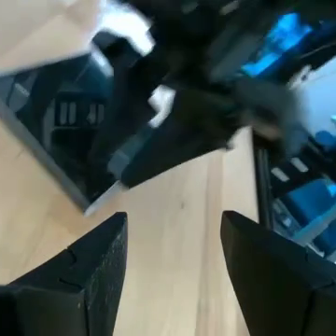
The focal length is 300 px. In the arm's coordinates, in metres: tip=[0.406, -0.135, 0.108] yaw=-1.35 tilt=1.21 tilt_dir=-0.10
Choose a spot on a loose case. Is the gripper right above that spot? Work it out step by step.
Loose case: at (57, 122)
Spot straight below the gripper: (36, 303)
Error right in the picture ≈ -0.019 m (as if seen from straight overhead; perspective puts the point's pixel right of the landing spot)
Error up in the picture ≈ 0.138 m
Picture right, in the arm's axes = (cos(yaw), sin(yaw)) = (cos(-1.35), sin(-1.35)) = (0.219, -0.976)
Picture up, in the arm's axes = (-sin(yaw), cos(yaw)) = (0.976, 0.219)
Move = error right × picture right + error up × picture up = -0.019 × (0.219, -0.976) + 0.138 × (0.976, 0.219) = (0.131, 0.049) m
Goal = tip + move = (0.406, -0.135) + (0.131, 0.049) = (0.537, -0.086) m
Length of the move = √(0.131² + 0.049²) = 0.140 m
Lined up (within 0.02 m)? 0.140 ≥ 0.02, so no
